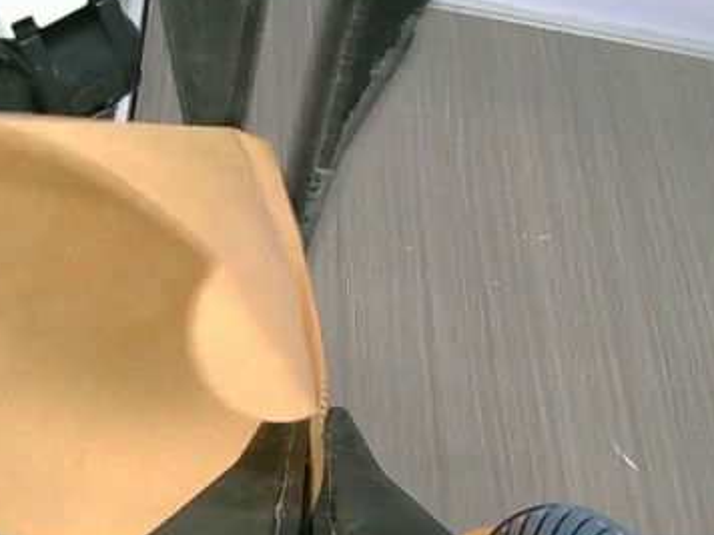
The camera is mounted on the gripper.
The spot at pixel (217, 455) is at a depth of 0.146 metres.
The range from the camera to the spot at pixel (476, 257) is 0.620 metres.
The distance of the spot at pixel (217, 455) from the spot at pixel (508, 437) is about 0.432 metres.
